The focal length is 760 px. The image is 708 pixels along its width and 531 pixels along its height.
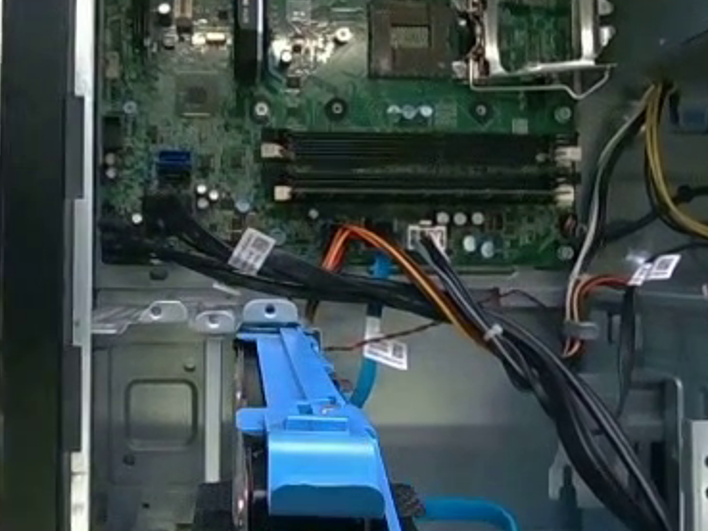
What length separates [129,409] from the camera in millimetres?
385

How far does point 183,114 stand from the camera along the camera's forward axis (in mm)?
374

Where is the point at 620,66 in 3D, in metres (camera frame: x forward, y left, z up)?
(0.380, -0.127, 0.097)

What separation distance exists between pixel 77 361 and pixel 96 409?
17.3 cm

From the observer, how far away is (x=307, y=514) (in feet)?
0.387

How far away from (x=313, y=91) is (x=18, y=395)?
22.9cm

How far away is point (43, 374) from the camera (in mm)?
214

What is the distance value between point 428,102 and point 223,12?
115 mm

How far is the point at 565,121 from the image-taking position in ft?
1.338

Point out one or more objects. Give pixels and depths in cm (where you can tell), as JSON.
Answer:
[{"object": "bundled cables", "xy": [411, 284]}, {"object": "green motherboard", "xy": [354, 6], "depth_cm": 38.9}, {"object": "blue rail", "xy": [306, 487], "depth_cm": 11.8}]

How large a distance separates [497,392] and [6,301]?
0.281 m

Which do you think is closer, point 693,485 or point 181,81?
point 693,485

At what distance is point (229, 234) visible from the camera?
37.7cm

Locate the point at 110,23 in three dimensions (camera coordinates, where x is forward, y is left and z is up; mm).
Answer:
(367, 123, 122)

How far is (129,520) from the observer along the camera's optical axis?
38.2 cm

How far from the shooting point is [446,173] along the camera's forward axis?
1.279 feet

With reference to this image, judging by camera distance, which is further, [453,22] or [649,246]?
[649,246]

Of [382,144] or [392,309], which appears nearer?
[392,309]
